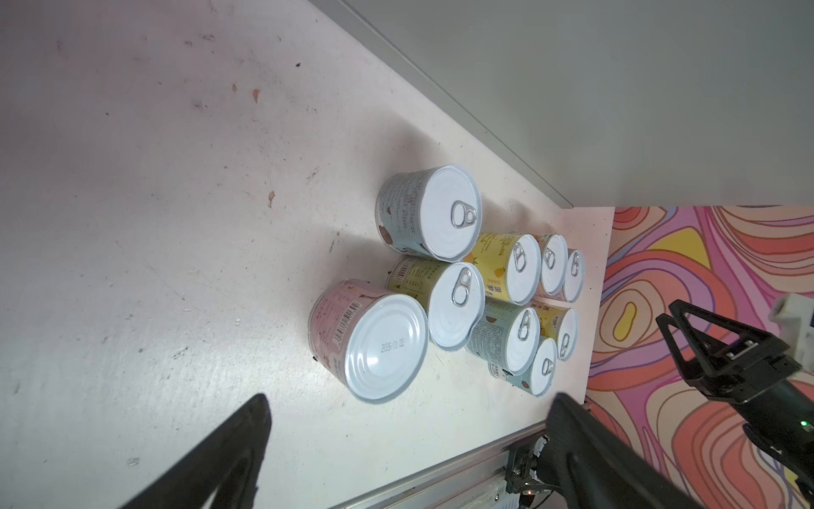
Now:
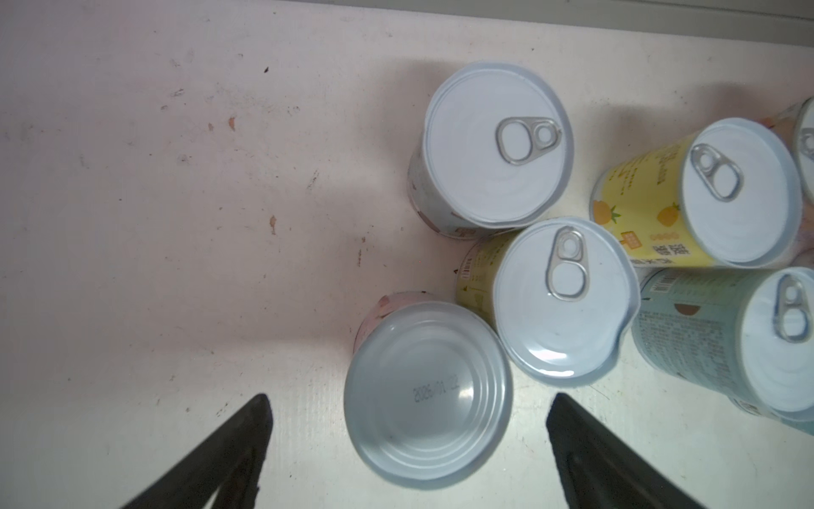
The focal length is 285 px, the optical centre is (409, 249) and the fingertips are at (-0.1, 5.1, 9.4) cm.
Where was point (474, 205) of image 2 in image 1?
[433, 243]
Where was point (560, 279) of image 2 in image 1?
[457, 294]
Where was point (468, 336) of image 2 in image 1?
[416, 317]
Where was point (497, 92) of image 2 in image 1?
[458, 184]
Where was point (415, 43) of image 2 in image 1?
[405, 106]
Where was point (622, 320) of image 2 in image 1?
[473, 321]
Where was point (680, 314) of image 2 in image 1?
[487, 322]
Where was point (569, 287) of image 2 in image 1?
[460, 299]
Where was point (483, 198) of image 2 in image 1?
[438, 241]
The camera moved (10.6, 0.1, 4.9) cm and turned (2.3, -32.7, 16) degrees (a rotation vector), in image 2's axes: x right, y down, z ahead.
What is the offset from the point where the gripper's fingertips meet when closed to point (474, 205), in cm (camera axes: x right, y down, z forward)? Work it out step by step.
Match in image 1: (433, 243)
Lens distortion: small
With the camera's turn undone = (433, 243) rotated by (-2.3, 32.7, -16) degrees = (623, 220)
Shift in x = 623 - 474 = 149 px
Pixels from centre = 623 - 409 = 214 px
Depth = (focal length * move right - pixels from centre * move ahead) / shift = (285 * 10.6 - 214 * 4.9) / 149 = (3021 - 1048.6) / 149 = 1972.4 / 149 = 13.2 cm
Right of the camera = (x - centre x) * depth / focal length = (474 - 409) * 13.2 / 285 = 3.0 cm
Down from the camera = (y - centre y) * depth / focal length = (205 - 249) * 13.2 / 285 = -2.0 cm
Offset = (right, down, depth) - fingertips = (3.0, -2.0, 13.2) - (-0.1, 5.1, 9.4) = (3.1, -7.1, 3.8) cm
Between the fingers? no
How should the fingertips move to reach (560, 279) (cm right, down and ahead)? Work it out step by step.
Match in image 1: (457, 294)
Lens distortion: small
With the camera's turn undone = (457, 294) rotated by (-2.3, 32.7, -16) degrees = (686, 275)
Shift in x = 686 - 560 = 126 px
Pixels from centre = 686 - 409 = 277 px
Depth = (focal length * move right - pixels from centre * move ahead) / shift = (285 * 10.6 - 277 * 4.9) / 126 = (3021 - 1357.3) / 126 = 1663.7 / 126 = 13.2 cm
Right of the camera = (x - centre x) * depth / focal length = (560 - 409) * 13.2 / 285 = 7.0 cm
Down from the camera = (y - centre y) * depth / focal length = (279 - 249) * 13.2 / 285 = 1.4 cm
Offset = (right, down, depth) - fingertips = (7.0, 1.4, 13.2) - (-0.1, 5.1, 9.4) = (7.1, -3.7, 3.8) cm
Between the fingers? no
